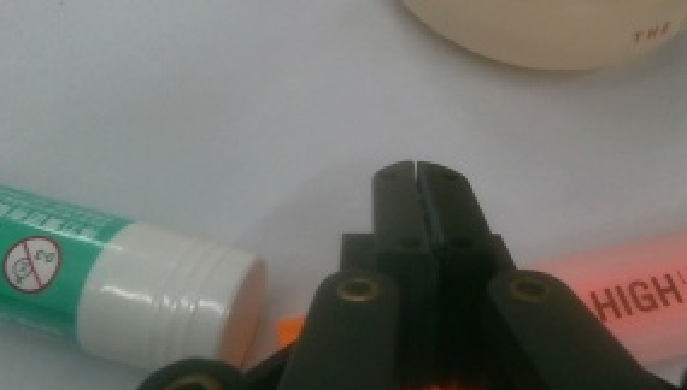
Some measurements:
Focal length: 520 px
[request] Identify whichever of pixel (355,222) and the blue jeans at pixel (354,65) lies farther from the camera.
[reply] blue jeans not found
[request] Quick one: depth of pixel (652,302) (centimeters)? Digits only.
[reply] 10.2
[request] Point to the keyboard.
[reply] keyboard not found
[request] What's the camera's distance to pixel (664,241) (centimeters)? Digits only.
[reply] 11.1
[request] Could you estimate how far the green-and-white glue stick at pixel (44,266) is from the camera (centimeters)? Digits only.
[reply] 9.3
